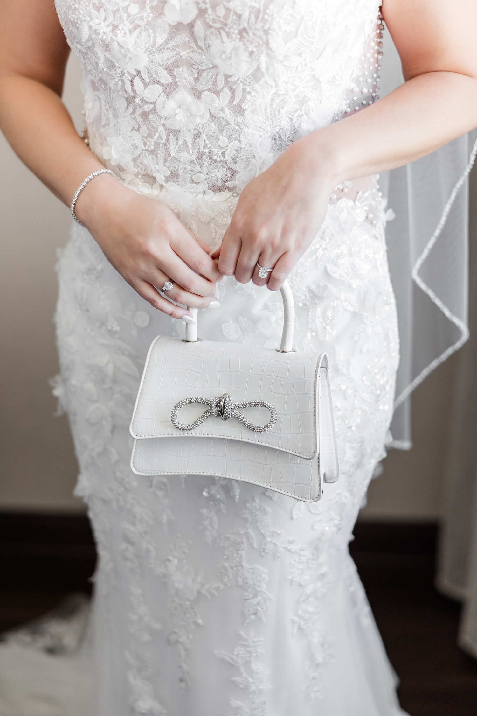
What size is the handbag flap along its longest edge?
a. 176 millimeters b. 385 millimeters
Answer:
a
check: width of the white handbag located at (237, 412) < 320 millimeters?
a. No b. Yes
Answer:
b
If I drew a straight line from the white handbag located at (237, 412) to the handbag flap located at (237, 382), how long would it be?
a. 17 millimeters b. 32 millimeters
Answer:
b
